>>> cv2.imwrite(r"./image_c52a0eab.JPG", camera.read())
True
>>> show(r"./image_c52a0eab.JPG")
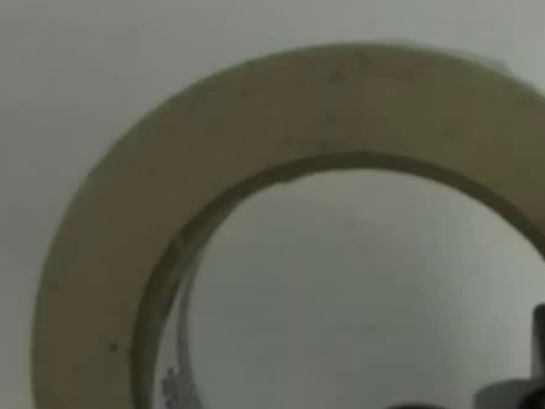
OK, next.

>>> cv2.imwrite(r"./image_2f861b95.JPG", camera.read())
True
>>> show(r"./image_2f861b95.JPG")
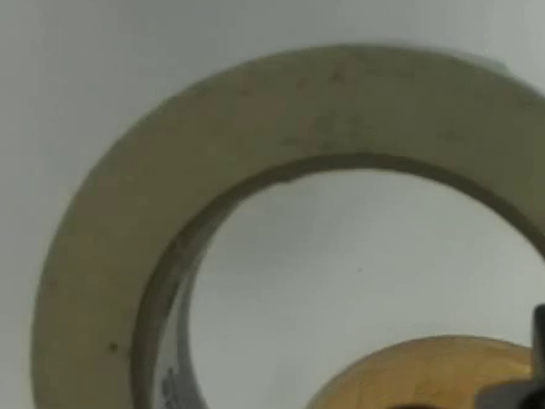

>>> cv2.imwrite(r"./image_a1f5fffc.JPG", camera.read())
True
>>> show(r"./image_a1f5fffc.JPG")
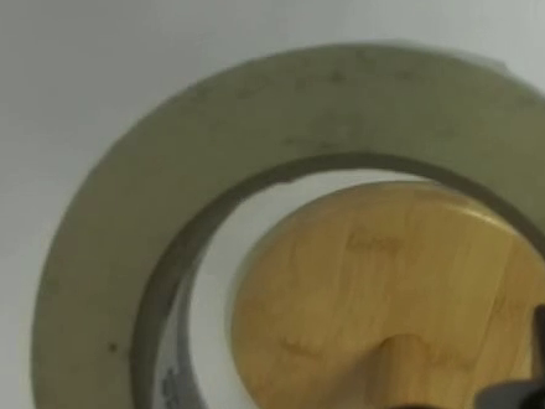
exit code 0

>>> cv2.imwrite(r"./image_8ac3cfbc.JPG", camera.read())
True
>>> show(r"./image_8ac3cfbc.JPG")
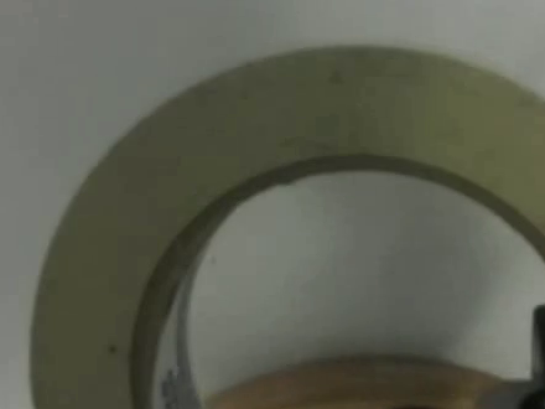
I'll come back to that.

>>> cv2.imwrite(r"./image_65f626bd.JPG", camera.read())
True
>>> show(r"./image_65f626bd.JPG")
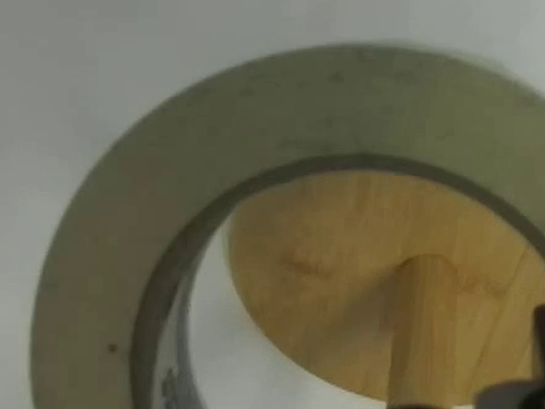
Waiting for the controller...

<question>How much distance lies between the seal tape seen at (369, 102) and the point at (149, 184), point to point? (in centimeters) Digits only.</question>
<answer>3.6</answer>
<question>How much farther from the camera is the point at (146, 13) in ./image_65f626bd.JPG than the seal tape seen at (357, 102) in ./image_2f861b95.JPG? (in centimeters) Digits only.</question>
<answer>18.2</answer>
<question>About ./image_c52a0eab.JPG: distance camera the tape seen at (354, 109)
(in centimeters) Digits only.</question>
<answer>14.6</answer>
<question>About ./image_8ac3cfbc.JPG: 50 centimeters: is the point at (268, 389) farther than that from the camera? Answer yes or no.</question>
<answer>no</answer>
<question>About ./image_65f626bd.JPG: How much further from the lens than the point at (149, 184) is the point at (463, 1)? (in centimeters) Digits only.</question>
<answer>15.0</answer>
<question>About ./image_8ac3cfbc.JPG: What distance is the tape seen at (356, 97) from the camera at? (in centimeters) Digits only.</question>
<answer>13.6</answer>
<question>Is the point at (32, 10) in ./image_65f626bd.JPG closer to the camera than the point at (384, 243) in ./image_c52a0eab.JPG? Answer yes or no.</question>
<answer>no</answer>
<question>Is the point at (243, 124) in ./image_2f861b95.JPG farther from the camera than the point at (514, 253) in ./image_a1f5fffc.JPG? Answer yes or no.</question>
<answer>no</answer>
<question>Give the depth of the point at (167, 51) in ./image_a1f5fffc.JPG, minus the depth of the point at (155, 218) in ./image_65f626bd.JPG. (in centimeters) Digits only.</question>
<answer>22.2</answer>
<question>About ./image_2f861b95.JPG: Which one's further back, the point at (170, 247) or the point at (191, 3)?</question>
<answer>point at (191, 3)</answer>
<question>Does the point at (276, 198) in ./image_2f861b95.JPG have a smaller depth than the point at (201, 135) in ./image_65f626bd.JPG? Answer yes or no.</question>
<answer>no</answer>
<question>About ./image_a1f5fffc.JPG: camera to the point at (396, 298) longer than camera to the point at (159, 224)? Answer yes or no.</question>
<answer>yes</answer>
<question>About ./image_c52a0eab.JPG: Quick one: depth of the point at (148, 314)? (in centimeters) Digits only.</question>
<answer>15.9</answer>
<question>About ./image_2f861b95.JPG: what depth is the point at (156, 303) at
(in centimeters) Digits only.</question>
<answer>16.0</answer>
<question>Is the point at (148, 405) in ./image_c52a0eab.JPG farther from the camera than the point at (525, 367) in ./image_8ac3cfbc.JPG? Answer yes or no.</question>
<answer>no</answer>
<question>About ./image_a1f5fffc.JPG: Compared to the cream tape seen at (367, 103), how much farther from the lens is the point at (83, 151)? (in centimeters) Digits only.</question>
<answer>26.0</answer>
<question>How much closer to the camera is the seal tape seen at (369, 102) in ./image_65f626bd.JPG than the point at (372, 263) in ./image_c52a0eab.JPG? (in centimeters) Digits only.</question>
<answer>12.1</answer>
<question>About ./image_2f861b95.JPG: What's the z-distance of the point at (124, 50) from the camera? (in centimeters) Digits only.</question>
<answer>38.3</answer>
